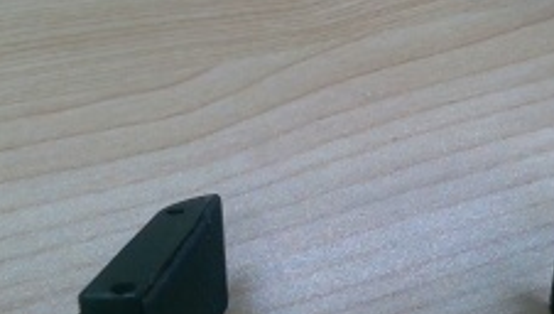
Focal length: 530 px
I'd like the distance from the camera to the surface at (175, 6). Use centimeters. A rough figure will do.
16 cm.

So is the surface at (454, 69) further from the camera than 6.3 cm, would you say? (yes/no)
Yes.

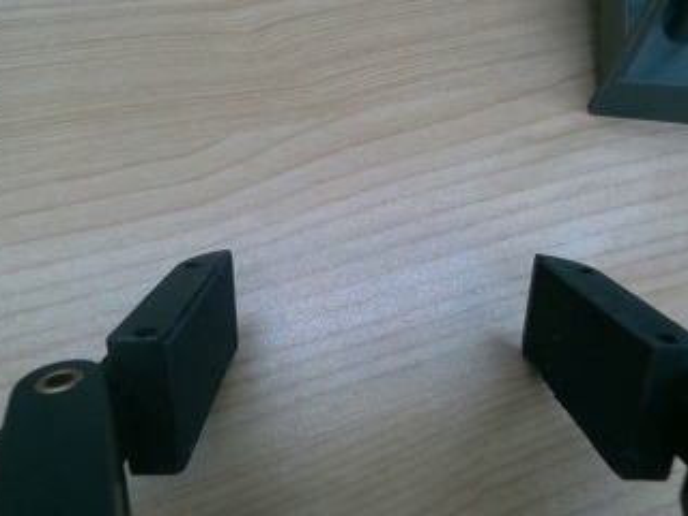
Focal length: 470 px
I'd like the distance from the camera to the surface at (667, 495). Use centimeters. A rough figure will do.
9 cm.

So is the surface at (224, 198) further from the camera than 6 cm, would you say? (yes/no)
Yes.

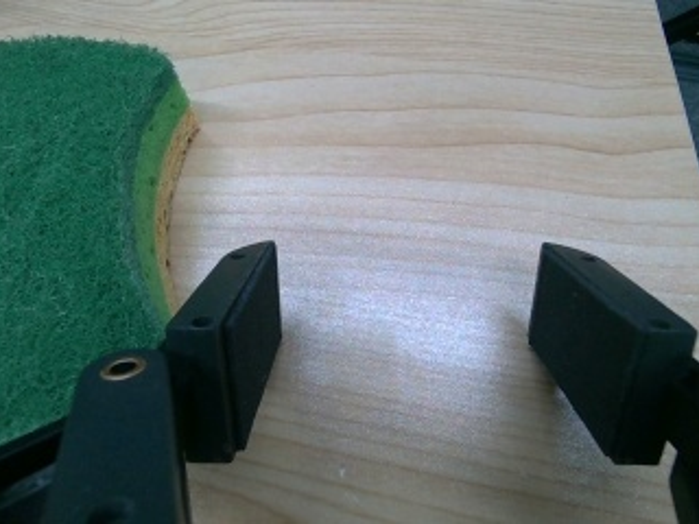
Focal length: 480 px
I'd like the distance from the camera to the surface at (309, 367). Use centimeters. A rough figure will do.
11 cm.

So is the sponge located at (16, 230) further from the camera than 20 cm, would you say? (yes/no)
No.

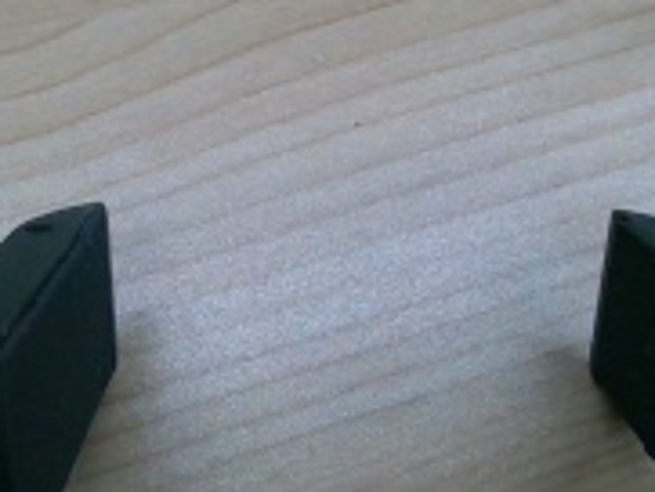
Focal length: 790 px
I'd like the distance from the camera to the surface at (613, 9). Use centimeters. A rough figure will do.
15 cm.

So is the surface at (153, 164) further from the camera than 21 cm, would you say? (yes/no)
No.

